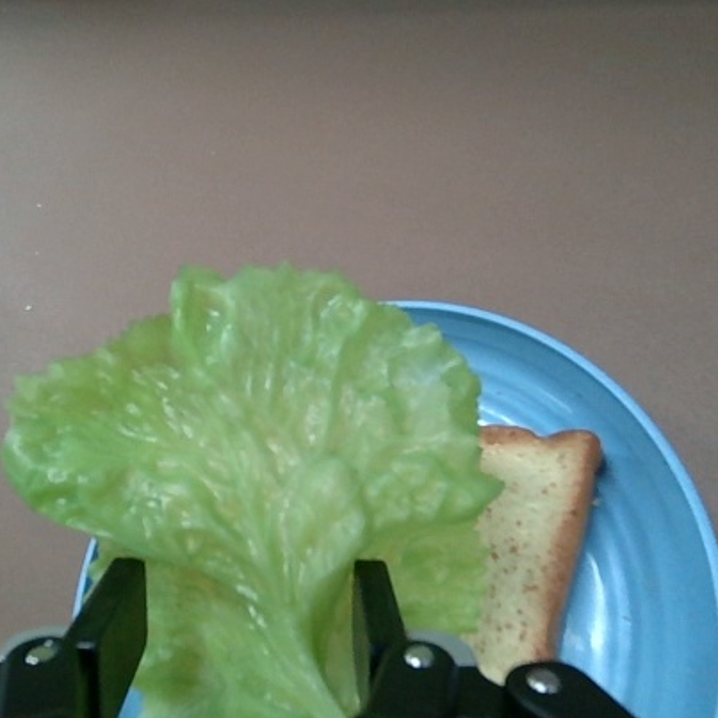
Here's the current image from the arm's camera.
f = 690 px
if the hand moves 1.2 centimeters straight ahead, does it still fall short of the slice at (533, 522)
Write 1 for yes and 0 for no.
1
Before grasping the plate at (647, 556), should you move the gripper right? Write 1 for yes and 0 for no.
1
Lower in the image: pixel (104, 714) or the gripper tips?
Pixel (104, 714) is lower in the image.
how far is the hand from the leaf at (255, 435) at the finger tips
Close to 4.1 centimeters.
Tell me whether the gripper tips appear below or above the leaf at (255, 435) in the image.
The gripper tips appear below the leaf at (255, 435) in the image.
